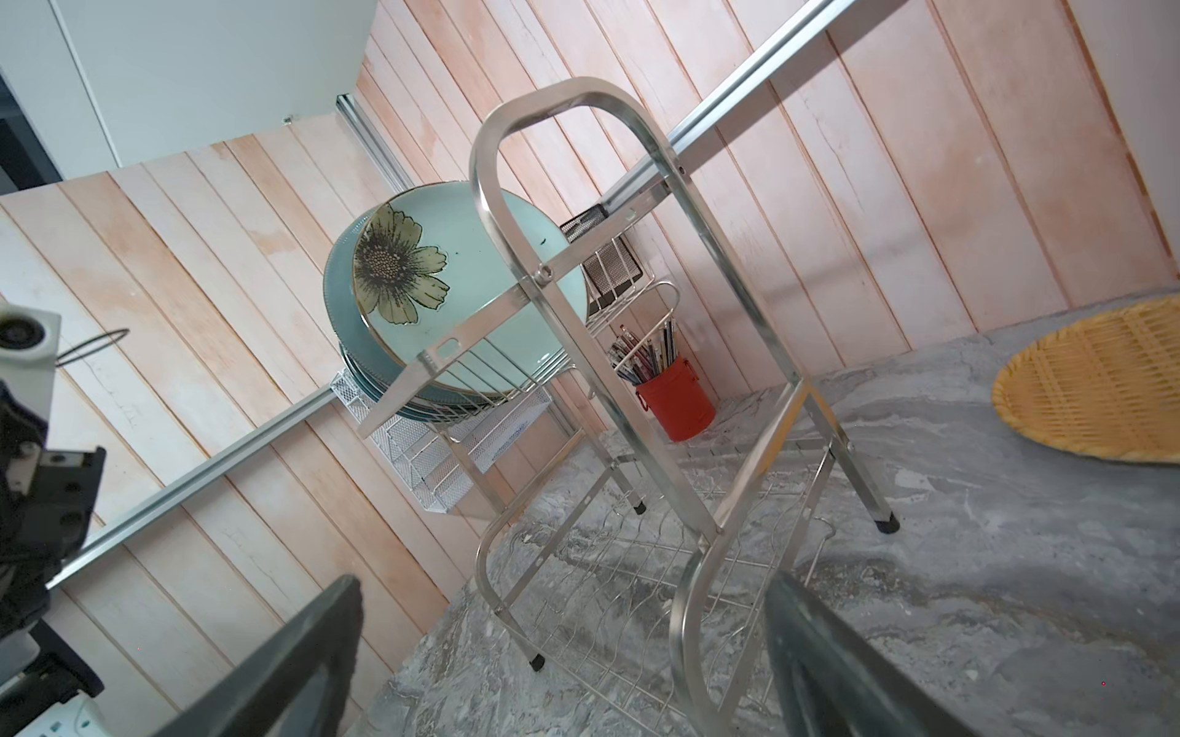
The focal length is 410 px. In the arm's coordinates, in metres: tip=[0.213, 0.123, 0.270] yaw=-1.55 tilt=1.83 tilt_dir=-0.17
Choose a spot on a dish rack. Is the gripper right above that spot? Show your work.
Dish rack: pixel (575, 320)
Going straight down, the gripper lands: below the picture
Offset right in the picture ~ 0.039 m
Offset up in the picture ~ 0.133 m
Picture right, in the arm's axes = (cos(yaw), sin(yaw)) = (cos(-1.55), sin(-1.55)) = (0.021, -1.000)
Picture up, in the arm's axes = (-sin(yaw), cos(yaw)) = (1.000, 0.021)
Move = offset right * picture right + offset up * picture up = 0.039 * (0.021, -1.000) + 0.133 * (1.000, 0.021) = (0.134, -0.036) m
New position = tip + move = (0.213, 0.123) + (0.134, -0.036) = (0.347, 0.087) m
Distance to move = sqrt(0.134**2 + (-0.036)**2) = 0.139 m
Lined up (within 0.02 m)? 0.139 >= 0.02, so no
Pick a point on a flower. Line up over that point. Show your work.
Flower: pixel (396, 266)
Going straight down, the gripper lands: below the picture
Offset right in the picture ~ -0.055 m
Offset up in the picture ~ 0.259 m
Picture right, in the arm's axes = (cos(yaw), sin(yaw)) = (cos(-1.55), sin(-1.55)) = (0.021, -1.000)
Picture up, in the arm's axes = (-sin(yaw), cos(yaw)) = (1.000, 0.021)
Move = offset right * picture right + offset up * picture up = -0.055 * (0.021, -1.000) + 0.259 * (1.000, 0.021) = (0.258, 0.060) m
New position = tip + move = (0.213, 0.123) + (0.258, 0.060) = (0.471, 0.183) m
Distance to move = sqrt(0.258**2 + 0.060**2) = 0.265 m
Already lined up (within 0.02 m)? 0.265 >= 0.02, so no
